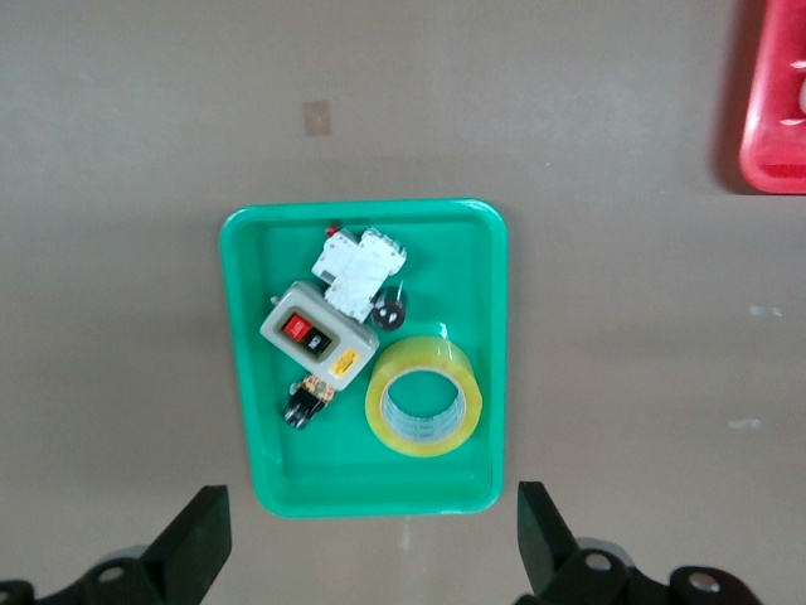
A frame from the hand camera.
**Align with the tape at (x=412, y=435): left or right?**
Right

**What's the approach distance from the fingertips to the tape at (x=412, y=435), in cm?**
31.2 cm

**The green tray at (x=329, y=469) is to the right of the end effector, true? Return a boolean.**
False

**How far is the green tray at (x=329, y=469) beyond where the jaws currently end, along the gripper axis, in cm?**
36.5 cm

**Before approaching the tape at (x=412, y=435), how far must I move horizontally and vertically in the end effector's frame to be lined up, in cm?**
Right 1.5 cm, down 9.2 cm

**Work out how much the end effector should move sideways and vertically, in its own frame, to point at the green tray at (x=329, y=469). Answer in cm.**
Left 7.7 cm, down 15.0 cm

